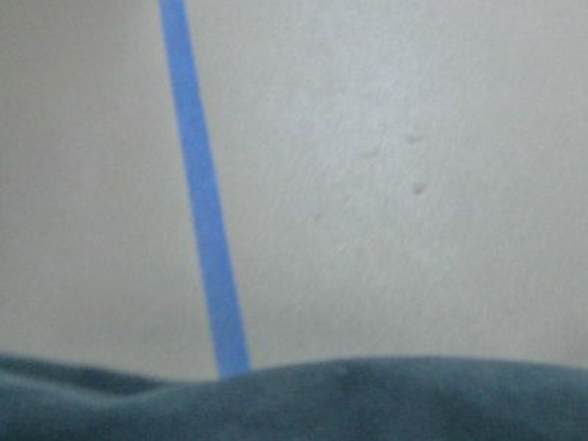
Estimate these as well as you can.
Input: Guess how far point (15, 246) is from the lens. Report lengths in cm. Number only.
Output: 22.3
Input: Guess how far point (162, 366) is from the lens. Report lengths in cm. Number only.
Output: 21.0
Input: Guess how far point (265, 241) is from the lens. Report lengths in cm. Number only.
Output: 22.9
Input: Guess how far point (384, 16) is from the lens. Report lengths in cm. Number only.
Output: 27.5
